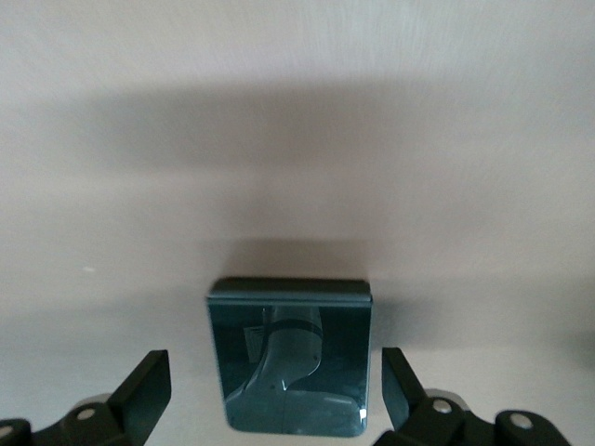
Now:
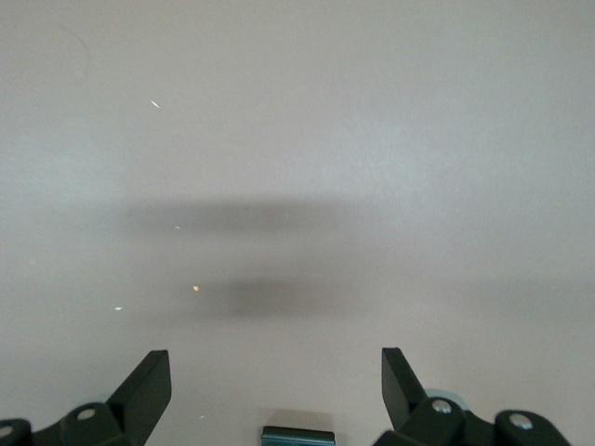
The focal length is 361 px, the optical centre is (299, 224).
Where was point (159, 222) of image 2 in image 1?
out of view
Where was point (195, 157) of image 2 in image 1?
out of view
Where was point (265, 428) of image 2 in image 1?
[220, 283]
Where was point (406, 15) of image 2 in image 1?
out of view
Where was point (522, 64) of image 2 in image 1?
out of view
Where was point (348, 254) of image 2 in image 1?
out of view
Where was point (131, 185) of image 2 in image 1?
out of view
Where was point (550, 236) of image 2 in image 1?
out of view
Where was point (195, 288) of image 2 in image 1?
out of view
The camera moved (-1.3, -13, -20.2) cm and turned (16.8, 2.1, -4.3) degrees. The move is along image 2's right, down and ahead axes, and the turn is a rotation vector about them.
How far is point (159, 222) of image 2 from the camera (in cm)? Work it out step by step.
In image 1: out of view, so can't triangulate
Depth by eye: about 34.2 cm
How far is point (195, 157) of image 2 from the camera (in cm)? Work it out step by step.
In image 1: out of view, so can't triangulate
Depth by eye: about 33.4 cm
